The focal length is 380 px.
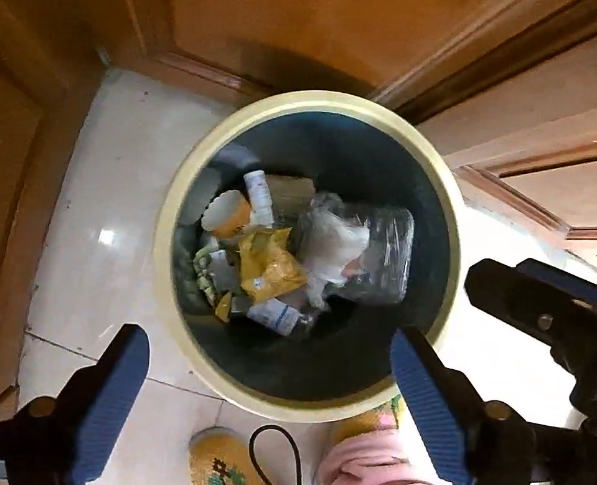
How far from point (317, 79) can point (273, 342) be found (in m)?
0.242

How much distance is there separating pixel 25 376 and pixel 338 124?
1.511ft

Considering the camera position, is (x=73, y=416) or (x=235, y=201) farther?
(x=235, y=201)

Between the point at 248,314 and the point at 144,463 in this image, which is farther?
the point at 144,463

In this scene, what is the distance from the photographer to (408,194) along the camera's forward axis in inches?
13.00

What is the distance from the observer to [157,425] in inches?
16.63

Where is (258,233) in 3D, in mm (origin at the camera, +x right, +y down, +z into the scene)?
(-37, -8, 351)

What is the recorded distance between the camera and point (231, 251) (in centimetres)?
35.2

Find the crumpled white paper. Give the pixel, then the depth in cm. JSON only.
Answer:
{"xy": [333, 246], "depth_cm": 34.9}

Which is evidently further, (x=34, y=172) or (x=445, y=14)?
(x=34, y=172)

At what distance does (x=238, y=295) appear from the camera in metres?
0.346

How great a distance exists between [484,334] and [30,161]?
61.9 centimetres

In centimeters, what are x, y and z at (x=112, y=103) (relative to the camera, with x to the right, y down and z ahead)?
(-21.5, -16.4, 39.3)

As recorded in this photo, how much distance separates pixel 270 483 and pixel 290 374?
24.2 centimetres

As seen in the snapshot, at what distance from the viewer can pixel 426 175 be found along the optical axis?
298 millimetres

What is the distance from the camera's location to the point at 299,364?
0.319 meters

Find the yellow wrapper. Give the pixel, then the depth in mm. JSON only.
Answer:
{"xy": [267, 268], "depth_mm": 341}

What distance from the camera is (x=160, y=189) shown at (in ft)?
1.358

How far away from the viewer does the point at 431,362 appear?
9.5 centimetres

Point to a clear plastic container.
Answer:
(383,255)
